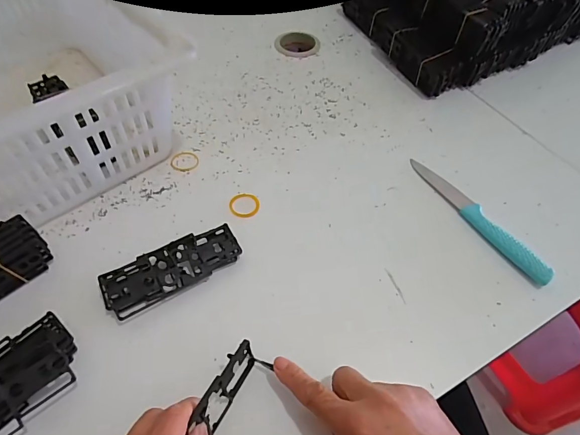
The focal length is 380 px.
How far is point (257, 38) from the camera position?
61.2cm

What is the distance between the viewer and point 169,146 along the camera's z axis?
45.0 centimetres

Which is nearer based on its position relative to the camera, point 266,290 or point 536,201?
point 266,290

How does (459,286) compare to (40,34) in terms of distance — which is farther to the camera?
(40,34)

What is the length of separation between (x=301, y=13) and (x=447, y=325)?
56.5 centimetres

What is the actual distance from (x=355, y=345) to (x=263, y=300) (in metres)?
0.089

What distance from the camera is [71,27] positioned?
56.3cm

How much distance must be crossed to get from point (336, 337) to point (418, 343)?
0.070 m

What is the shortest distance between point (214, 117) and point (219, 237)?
0.645ft

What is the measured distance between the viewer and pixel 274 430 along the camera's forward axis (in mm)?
289

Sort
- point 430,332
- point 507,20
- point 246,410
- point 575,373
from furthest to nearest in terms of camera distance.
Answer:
point 575,373 > point 507,20 > point 430,332 > point 246,410

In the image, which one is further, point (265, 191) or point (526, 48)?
point (526, 48)

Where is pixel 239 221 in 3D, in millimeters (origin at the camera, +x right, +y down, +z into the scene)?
(-53, 5, 400)

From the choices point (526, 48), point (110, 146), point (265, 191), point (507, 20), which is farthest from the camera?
point (526, 48)

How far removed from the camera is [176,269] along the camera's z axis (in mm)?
352

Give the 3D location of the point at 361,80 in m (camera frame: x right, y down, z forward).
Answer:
(0.102, -0.196, 0.550)

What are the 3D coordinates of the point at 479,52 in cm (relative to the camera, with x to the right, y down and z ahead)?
(24.5, -21.3, 50.1)

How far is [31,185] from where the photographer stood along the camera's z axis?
35.1cm

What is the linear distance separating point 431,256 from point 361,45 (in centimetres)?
38.0

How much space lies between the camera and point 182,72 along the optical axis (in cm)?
55.3

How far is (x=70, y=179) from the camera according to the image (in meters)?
0.373

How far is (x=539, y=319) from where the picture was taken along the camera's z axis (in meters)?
0.344

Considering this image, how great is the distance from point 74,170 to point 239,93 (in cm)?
24.7
